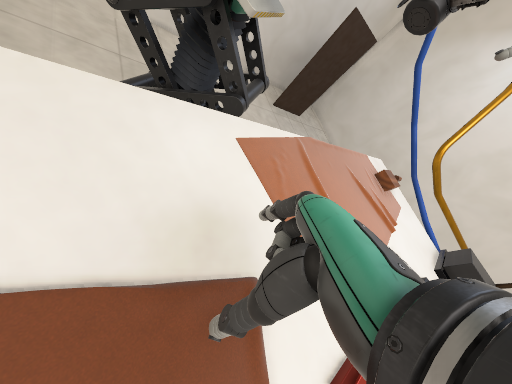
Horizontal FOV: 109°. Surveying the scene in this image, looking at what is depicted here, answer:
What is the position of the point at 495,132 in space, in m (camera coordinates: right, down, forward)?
(2.347, -0.583, 1.809)

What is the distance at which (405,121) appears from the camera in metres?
2.319

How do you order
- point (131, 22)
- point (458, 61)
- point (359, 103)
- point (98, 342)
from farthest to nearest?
point (359, 103) → point (458, 61) → point (131, 22) → point (98, 342)

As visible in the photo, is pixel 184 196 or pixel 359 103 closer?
pixel 184 196

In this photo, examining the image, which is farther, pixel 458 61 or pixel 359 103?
pixel 359 103

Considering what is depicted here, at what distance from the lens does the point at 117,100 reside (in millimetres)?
251

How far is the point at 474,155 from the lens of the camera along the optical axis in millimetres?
1912

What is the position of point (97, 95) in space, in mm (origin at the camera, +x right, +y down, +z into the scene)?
(-204, -124, 237)

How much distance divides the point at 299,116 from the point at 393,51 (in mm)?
1384

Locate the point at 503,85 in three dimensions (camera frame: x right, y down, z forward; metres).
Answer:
(2.368, -1.019, 1.766)

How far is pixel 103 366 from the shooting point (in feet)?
0.463

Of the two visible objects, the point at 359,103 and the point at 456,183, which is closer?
the point at 456,183

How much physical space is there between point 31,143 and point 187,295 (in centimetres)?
21.1

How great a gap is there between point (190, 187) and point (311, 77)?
2367 mm

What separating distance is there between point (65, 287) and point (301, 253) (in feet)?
0.628

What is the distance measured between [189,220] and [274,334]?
7.16 inches

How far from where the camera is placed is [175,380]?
0.528ft

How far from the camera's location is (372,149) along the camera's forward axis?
102.30 inches

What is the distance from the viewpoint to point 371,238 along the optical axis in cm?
8.8

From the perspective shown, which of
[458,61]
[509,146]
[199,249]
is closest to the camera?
[199,249]

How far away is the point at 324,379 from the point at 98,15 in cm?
214.5

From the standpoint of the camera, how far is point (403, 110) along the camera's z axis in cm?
233.0

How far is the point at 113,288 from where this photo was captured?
159mm
